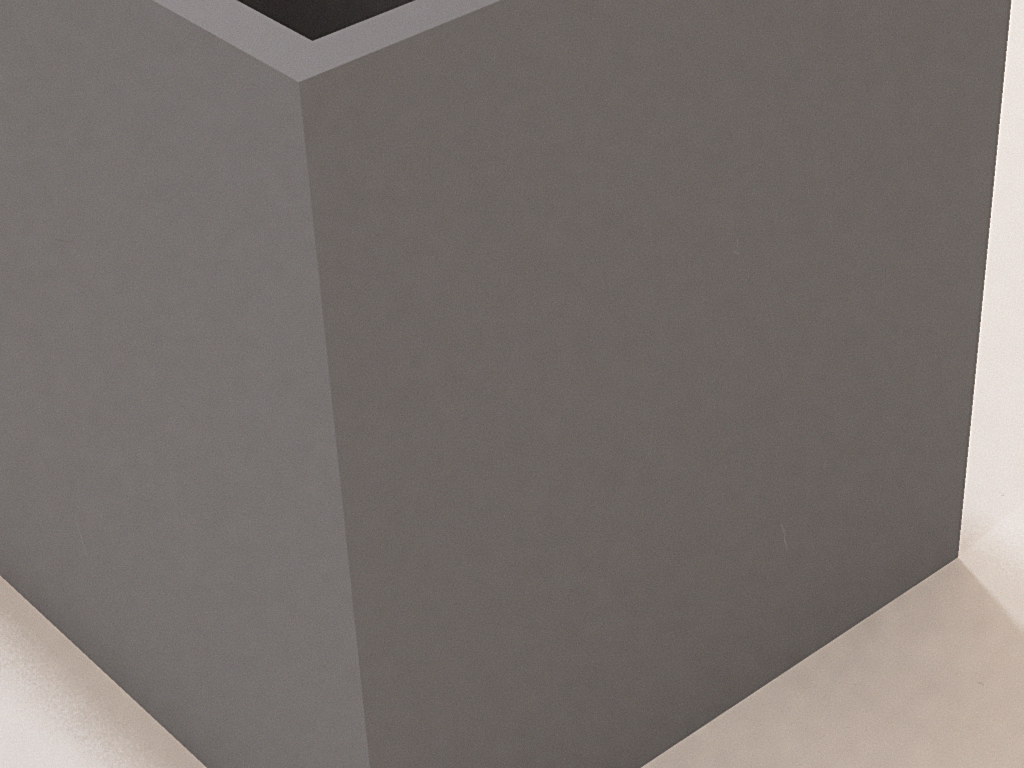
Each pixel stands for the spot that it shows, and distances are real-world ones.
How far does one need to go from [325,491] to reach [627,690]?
124 millimetres

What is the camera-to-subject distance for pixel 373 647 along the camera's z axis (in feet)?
1.555

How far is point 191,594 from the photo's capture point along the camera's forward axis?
1.738 ft

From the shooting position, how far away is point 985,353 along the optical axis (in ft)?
2.312

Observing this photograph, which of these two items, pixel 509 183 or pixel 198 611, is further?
pixel 198 611

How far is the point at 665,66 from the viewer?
45.7 centimetres

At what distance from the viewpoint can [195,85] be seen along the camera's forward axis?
425 millimetres

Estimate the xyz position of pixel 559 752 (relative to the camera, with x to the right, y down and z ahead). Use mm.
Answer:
(11, 87, 536)

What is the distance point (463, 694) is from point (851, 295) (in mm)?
133

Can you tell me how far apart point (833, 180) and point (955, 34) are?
4.5cm

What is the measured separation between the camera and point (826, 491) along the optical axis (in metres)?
0.565

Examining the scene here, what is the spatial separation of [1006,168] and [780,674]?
27.9cm

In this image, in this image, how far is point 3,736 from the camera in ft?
1.905

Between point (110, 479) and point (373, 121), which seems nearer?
point (373, 121)

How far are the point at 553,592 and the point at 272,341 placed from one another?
101 mm

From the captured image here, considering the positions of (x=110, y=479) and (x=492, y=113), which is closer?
(x=492, y=113)

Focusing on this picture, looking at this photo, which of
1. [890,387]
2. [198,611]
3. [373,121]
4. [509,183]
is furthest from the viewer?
[890,387]

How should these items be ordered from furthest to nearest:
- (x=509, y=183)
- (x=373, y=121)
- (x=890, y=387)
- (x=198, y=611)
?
(x=890, y=387) > (x=198, y=611) > (x=509, y=183) > (x=373, y=121)

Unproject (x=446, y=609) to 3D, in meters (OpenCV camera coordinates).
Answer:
(-0.014, 0.048, 0.485)

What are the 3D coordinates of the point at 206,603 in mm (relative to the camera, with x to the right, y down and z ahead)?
(-71, 51, 525)

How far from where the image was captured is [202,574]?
52.0 centimetres

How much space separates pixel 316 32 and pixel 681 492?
289 millimetres

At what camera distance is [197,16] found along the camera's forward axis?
1.373 feet
